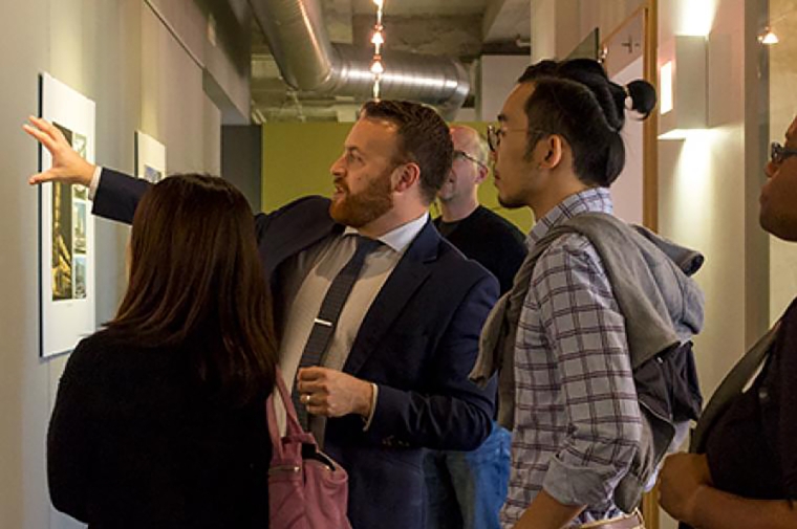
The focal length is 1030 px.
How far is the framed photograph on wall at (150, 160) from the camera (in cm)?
484.0
